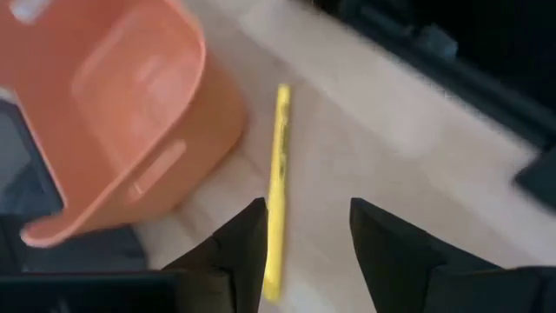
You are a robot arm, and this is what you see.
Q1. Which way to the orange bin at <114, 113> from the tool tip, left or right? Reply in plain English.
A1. Pretty sure it's left.

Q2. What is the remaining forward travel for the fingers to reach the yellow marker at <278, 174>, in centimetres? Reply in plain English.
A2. About 7.6 centimeters, forward only.

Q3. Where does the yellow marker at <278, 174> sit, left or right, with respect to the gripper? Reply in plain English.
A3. Looks like left.

